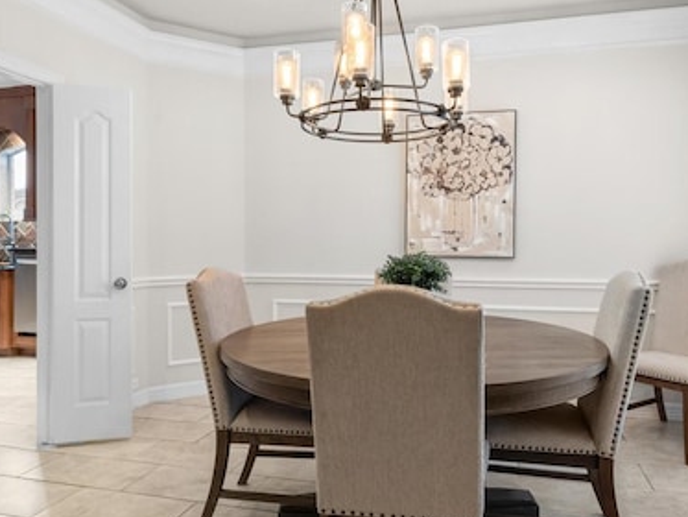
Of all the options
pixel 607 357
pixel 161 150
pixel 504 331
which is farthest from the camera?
pixel 161 150

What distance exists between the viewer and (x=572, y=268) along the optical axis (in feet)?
12.6

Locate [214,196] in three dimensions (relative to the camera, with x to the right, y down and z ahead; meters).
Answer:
(-0.96, -0.46, 4.45)

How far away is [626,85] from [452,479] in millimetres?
3129

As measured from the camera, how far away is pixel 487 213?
396 centimetres

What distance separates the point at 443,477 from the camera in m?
1.59

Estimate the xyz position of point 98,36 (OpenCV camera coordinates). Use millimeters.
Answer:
(-1538, -1403, 3763)

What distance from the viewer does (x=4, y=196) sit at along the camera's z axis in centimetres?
673

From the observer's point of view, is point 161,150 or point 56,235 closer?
point 56,235

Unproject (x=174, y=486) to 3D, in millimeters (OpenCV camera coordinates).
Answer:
(-790, 1067, 2844)

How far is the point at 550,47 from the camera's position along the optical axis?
3821 mm

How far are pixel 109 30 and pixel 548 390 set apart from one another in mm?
3498

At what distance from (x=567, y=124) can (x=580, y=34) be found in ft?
1.92

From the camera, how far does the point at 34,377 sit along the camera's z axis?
524cm

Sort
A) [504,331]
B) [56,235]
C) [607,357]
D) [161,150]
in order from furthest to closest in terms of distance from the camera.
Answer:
1. [161,150]
2. [56,235]
3. [504,331]
4. [607,357]

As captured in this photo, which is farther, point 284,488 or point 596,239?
point 596,239

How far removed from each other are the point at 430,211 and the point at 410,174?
30 cm

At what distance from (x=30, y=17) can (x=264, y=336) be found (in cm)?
231

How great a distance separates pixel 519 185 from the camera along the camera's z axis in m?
3.92

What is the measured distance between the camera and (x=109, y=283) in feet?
11.6

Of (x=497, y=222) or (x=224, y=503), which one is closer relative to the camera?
(x=224, y=503)

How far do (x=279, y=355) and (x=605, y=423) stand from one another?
115 cm

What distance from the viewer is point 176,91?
14.0 feet
